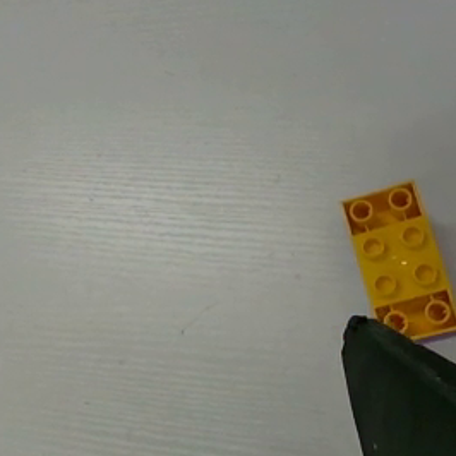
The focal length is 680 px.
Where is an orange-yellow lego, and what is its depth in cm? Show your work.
Location: (410, 292)
Edge pixels: (379, 192), (423, 336)
Span in pixels = √((423 − 379)² + (336 − 192)²) = 151 px
Real span ≈ 6.1 cm
Depth = focal length × real span / span in pixels = 680 × 6.1 / 151 = 27.5 cm
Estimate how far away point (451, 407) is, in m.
0.09
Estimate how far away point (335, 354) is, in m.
0.31
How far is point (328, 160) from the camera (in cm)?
32.8
